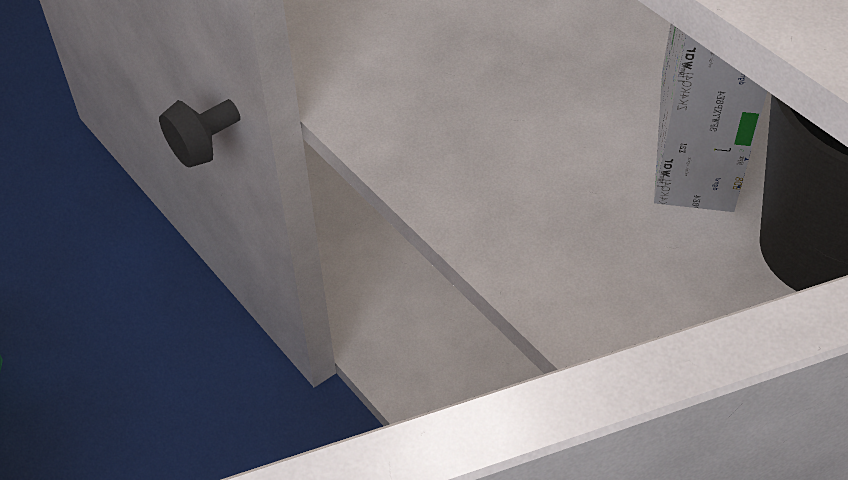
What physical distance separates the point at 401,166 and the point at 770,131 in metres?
0.143

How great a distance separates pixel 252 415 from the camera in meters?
0.610

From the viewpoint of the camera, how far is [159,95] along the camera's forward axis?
573 millimetres

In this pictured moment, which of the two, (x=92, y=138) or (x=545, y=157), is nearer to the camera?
(x=545, y=157)

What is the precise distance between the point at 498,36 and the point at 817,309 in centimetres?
32.5

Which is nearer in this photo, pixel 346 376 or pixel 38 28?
pixel 346 376

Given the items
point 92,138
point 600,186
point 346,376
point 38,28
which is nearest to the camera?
point 600,186

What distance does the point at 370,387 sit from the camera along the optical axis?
60.7 cm

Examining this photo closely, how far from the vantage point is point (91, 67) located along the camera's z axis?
65.3 centimetres

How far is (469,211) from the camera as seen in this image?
45.0 centimetres

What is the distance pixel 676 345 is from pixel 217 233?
0.442 meters

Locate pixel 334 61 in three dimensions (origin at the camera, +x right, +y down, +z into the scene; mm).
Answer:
(-38, -75, 504)

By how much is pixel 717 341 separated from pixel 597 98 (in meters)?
0.296

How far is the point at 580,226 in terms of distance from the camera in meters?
0.444

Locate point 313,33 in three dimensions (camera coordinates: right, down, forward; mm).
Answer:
(-47, -89, 515)

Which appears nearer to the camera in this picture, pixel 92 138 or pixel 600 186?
pixel 600 186

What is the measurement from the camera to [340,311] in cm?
63.7

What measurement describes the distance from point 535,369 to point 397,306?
0.082 metres

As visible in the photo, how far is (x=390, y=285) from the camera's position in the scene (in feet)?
2.125

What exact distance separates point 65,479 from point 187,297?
12.0 cm

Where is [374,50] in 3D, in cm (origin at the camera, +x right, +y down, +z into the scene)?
(-2.1, -8.0, 50.7)

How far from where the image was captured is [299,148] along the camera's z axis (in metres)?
0.489

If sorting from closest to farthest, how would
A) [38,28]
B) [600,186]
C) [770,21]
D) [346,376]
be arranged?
[770,21] → [600,186] → [346,376] → [38,28]
